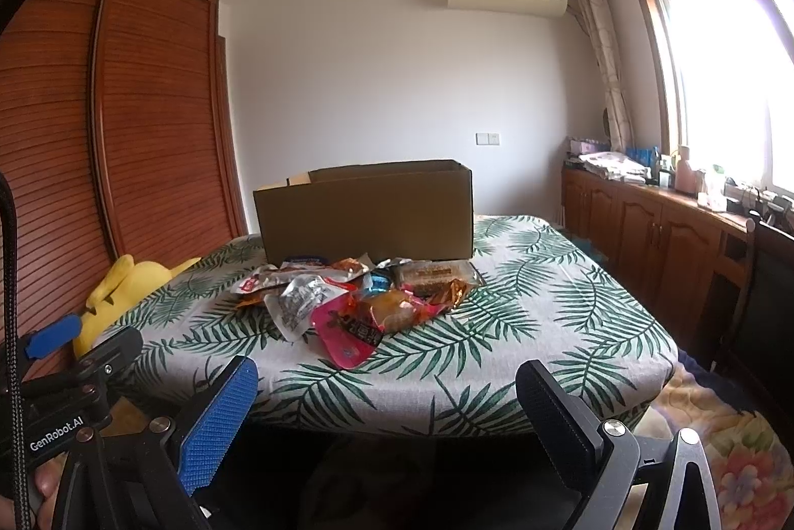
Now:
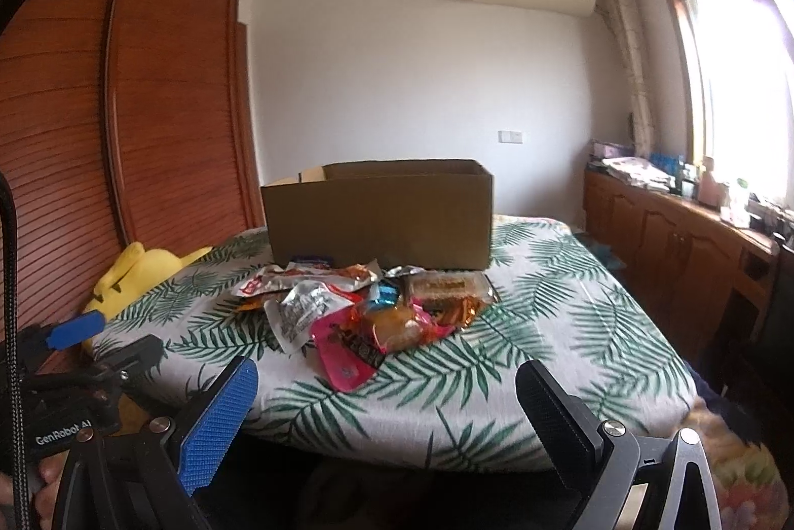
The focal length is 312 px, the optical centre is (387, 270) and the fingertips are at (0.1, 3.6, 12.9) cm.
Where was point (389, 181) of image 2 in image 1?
[374, 180]
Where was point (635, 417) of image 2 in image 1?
[620, 374]
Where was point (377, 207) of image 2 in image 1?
[364, 205]
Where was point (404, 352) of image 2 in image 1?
[400, 332]
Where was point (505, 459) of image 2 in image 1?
[503, 418]
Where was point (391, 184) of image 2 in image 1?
[376, 183]
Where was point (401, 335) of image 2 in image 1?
[396, 315]
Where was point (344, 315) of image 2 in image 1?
[342, 302]
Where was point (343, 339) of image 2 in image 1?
[342, 324]
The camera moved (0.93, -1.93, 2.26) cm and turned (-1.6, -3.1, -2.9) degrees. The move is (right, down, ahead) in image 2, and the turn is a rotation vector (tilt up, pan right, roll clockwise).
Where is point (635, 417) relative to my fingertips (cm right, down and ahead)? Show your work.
In image 1: (620, 374)
Lens distortion: too large to triangulate
Depth by eye ~ 14.8 cm
Right of the camera ~ 17.4 cm
Down from the camera ~ 10.3 cm
From the fingertips = (right, down, depth) - fingertips = (17.4, 10.3, 14.8) - (0.1, 3.6, 12.9) = (17.3, 6.7, 1.9) cm
Is that point where the fingertips would close? no
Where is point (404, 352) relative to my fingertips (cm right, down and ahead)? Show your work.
In image 1: (400, 332)
Lens distortion: small
Corrected for the turn = (400, 332) rotated by (1.6, 3.1, 2.9) degrees = (414, 324)
Disparity in y = 324 - 352 = -28 px
Pixels from centre = 324 - 270 = 54 px
Depth = (focal length * move down - pixels from centre * move ahead) / disparity = (312 * (-1.93) - 54 * 2.26) / (-28) = (-602.16 - 122.04) / (-28) = -724.2 / (-28) = 25.9 cm
Right of the camera = (x - centre x) * depth / focal length = (404 - 387) * 25.9 / 312 = 1.4 cm
Down from the camera = (y - centre y) * depth / focal length = (352 - 270) * 25.9 / 312 = 6.8 cm
From the fingertips = (right, down, depth) - fingertips = (1.4, 6.8, 25.9) - (0.1, 3.6, 12.9) = (1.3, 3.2, 13.0) cm
Is that point where the fingertips would close? no
